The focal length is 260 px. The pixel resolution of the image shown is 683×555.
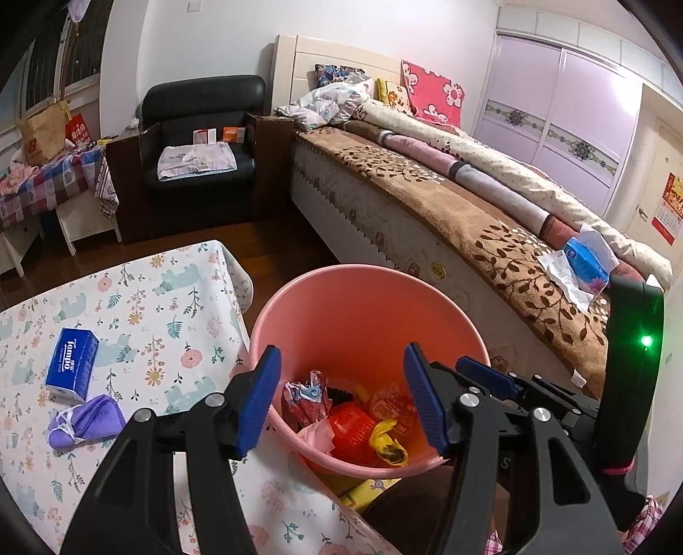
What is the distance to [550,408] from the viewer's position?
11.8 cm

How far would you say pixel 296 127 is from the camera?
1094mm

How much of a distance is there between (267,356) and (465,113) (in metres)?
3.045

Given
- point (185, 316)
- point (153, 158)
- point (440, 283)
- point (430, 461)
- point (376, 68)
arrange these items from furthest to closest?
point (376, 68) > point (153, 158) > point (440, 283) > point (185, 316) > point (430, 461)

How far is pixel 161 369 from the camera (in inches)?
7.63

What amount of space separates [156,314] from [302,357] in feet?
0.629

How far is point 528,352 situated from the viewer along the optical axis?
38.5 cm

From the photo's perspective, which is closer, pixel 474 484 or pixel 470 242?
pixel 474 484

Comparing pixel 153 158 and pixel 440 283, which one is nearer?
pixel 440 283

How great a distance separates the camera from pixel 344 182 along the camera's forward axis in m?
0.839

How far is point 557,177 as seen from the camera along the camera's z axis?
1.745m

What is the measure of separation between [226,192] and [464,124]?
8.320 feet

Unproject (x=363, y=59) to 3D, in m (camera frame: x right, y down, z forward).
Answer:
(0.148, -1.591, 1.383)

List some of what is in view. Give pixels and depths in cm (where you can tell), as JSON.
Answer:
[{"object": "pink bin", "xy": [367, 299], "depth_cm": 30.9}, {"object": "blue tissue pack", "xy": [71, 365]}, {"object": "purple mask", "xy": [86, 420]}, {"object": "worktop", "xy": [141, 299], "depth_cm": 24.5}]

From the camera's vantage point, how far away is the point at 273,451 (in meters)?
0.163

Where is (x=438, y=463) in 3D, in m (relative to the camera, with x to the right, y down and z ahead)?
(0.067, 0.126, 0.141)

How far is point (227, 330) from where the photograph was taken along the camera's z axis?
23.7cm

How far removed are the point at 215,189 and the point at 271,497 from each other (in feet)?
3.897
